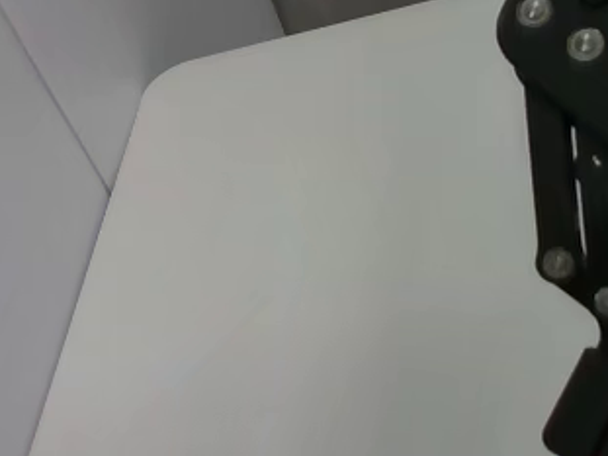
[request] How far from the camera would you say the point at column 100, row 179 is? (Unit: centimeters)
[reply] Depth: 29.9 cm.
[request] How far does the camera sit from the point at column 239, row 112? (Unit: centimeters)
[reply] 30.1 cm from the camera.
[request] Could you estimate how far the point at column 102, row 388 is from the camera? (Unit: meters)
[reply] Its depth is about 0.249 m.
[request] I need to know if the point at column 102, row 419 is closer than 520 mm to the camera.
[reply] yes
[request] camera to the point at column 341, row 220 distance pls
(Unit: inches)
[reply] 10.1 in or so.
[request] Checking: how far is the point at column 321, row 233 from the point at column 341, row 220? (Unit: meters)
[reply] Around 0.005 m, point to point.
